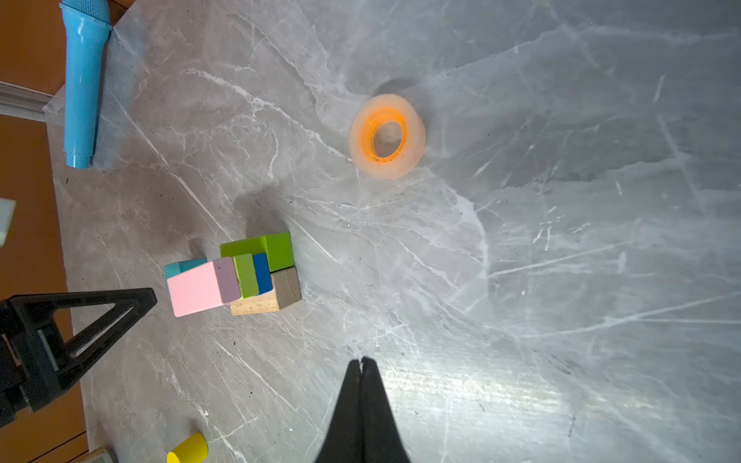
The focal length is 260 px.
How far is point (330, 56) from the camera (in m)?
0.214
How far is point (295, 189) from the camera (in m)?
0.237
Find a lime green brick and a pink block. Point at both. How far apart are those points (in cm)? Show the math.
Lime green brick: pixel (243, 261), depth ≈ 19.4 cm
Pink block: pixel (204, 288), depth ≈ 18.0 cm
Offset across the image ≈ 2.6 cm
Depth offset = 19.4 − 18.0 = 1.4 cm
Straight-line distance = √(offset across the image² + depth offset²) = √(2.6² + 1.4²) = 3.0 cm
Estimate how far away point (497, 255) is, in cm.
16.6
